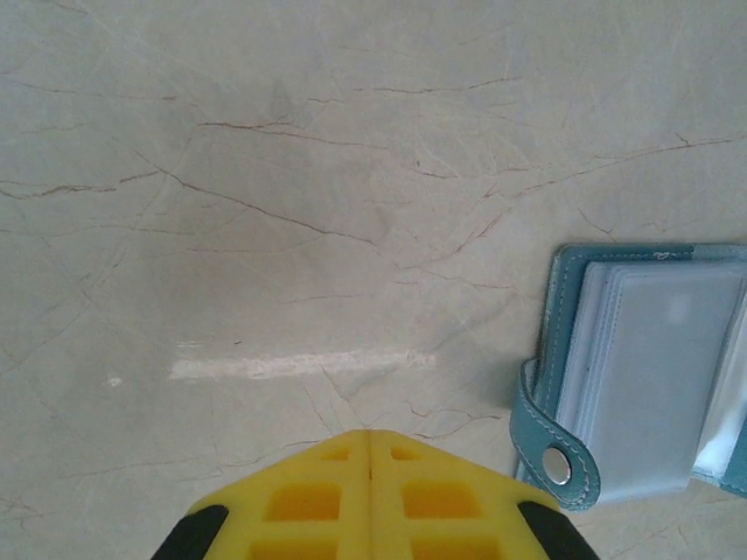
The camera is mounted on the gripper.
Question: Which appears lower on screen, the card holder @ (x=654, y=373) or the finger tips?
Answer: the finger tips

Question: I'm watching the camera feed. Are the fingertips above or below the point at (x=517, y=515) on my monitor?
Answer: above

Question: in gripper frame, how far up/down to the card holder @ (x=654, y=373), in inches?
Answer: 1.2 in down

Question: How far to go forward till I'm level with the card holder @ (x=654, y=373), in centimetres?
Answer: around 6.7 cm

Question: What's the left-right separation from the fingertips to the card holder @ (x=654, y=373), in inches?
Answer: 4.1 in to the right

